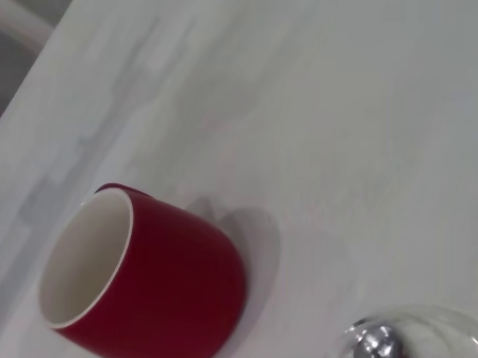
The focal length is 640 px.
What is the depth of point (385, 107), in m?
0.356
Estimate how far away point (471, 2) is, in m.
0.350
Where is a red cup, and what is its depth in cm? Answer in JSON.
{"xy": [147, 291], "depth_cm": 31.4}
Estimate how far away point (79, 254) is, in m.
0.364
